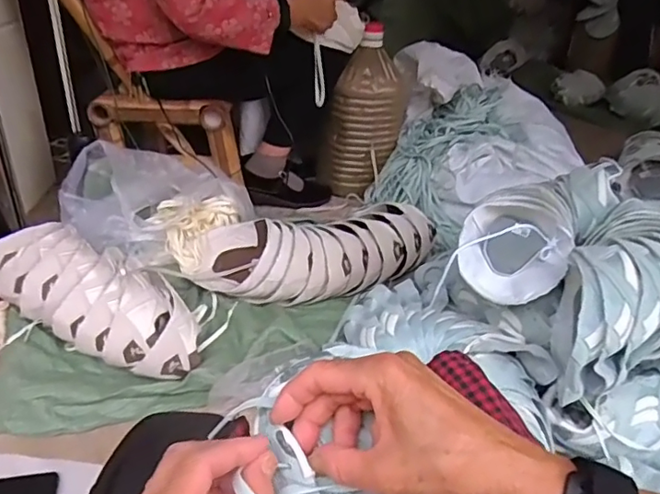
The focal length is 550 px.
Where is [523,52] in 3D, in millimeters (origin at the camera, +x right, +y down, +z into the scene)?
(895, -900, 2540)

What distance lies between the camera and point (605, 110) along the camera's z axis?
2103 mm

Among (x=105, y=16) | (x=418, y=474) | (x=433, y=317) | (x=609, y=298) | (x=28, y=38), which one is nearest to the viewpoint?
(x=418, y=474)

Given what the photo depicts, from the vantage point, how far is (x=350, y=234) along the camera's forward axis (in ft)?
3.405

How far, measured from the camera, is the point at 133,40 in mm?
1028

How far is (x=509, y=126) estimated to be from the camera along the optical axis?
1398mm

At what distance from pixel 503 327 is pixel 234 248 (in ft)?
1.691

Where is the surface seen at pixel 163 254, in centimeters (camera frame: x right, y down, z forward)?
(-33.9, 1.5, 111.9)

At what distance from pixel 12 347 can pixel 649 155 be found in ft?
5.173

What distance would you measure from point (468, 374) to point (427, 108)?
1.154m

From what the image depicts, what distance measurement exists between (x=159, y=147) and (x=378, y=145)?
588mm

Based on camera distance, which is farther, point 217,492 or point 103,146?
point 103,146

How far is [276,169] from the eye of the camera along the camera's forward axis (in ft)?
4.217

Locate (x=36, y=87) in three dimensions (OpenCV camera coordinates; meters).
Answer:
(-0.674, -0.366, 1.255)

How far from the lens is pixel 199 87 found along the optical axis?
3.649ft

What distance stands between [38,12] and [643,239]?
1.306m

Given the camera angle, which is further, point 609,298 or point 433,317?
point 433,317

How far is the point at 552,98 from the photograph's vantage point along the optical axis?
209.3cm

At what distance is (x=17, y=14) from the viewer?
1163 millimetres

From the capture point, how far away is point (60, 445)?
0.830m

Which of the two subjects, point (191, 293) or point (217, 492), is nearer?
point (217, 492)

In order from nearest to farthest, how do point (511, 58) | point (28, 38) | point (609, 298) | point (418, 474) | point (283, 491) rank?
point (418, 474) → point (283, 491) → point (609, 298) → point (28, 38) → point (511, 58)

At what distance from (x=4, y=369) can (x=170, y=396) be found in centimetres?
26.0
